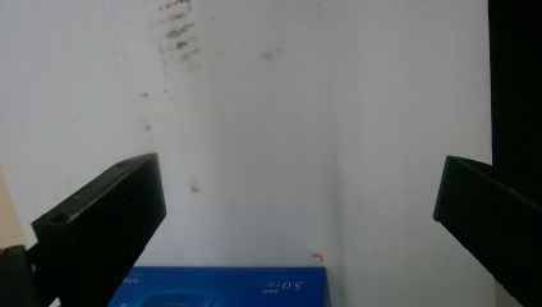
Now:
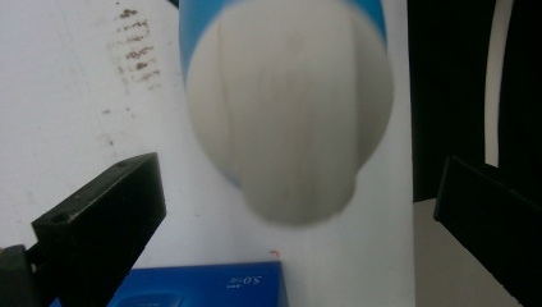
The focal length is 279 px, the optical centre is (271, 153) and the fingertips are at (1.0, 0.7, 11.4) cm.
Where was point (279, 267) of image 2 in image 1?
[323, 274]
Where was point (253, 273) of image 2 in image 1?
[294, 278]
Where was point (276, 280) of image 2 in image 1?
[322, 289]
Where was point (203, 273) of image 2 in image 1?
[237, 275]
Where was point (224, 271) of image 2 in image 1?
[261, 275]
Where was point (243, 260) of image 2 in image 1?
[282, 263]
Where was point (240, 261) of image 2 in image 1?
[280, 265]
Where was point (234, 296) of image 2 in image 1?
[271, 301]
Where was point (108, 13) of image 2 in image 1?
out of view
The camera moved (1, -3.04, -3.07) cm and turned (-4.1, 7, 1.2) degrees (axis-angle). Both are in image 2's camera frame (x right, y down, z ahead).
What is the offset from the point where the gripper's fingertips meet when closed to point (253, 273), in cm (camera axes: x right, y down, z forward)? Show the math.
Match in image 1: (294, 278)
Lens distortion: small
Without the rotation = (294, 278) rotated by (4.1, -7, -1.2) degrees = (262, 254)
Disparity in y = 254 − 273 = -19 px
Pixels from centre = 254 − 153 = 101 px
Depth = (focal length × move down − pixels from centre × move ahead) / disparity = (279 × (-3.04) − 101 × (-3.07)) / (-19) = (-848.16 − (-310.07)) / (-19) = -538.09 / (-19) = 28.3 cm
Right of the camera = (x − centre x) × depth / focal length = (253 − 271) × 28.3 / 279 = -1.8 cm
Down from the camera = (y − centre y) × depth / focal length = (273 − 153) × 28.3 / 279 = 12.2 cm
Offset = (right, down, depth) − fingertips = (-1.8, 12.2, 28.3) − (1.0, 0.7, 11.4) = (-2.8, 11.5, 16.9) cm
Between the fingers? no
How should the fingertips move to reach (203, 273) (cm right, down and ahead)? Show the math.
Match in image 1: (237, 275)
Lens distortion: small
Without the rotation = (237, 275) rotated by (4.1, -7, -1.2) degrees = (206, 255)
Disparity in y = 255 − 273 = -18 px
Pixels from centre = 255 − 153 = 102 px
Depth = (focal length × move down − pixels from centre × move ahead) / disparity = (279 × (-3.04) − 102 × (-3.07)) / (-18) = (-848.16 − (-313.14)) / (-18) = -535.02 / (-18) = 29.7 cm
Right of the camera = (x − centre x) × depth / focal length = (203 − 271) × 29.7 / 279 = -7.2 cm
Down from the camera = (y − centre y) × depth / focal length = (273 − 153) × 29.7 / 279 = 12.8 cm
Offset = (right, down, depth) − fingertips = (-7.2, 12.8, 29.7) − (1.0, 0.7, 11.4) = (-8.2, 12.1, 18.3) cm
Between the fingers? no
